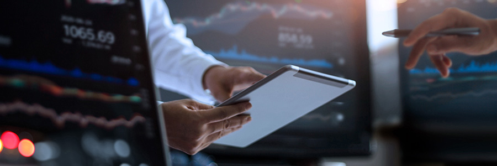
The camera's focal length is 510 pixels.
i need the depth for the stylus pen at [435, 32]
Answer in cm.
Close to 79.8 cm.
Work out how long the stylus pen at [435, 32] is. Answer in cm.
15.0 cm or so.
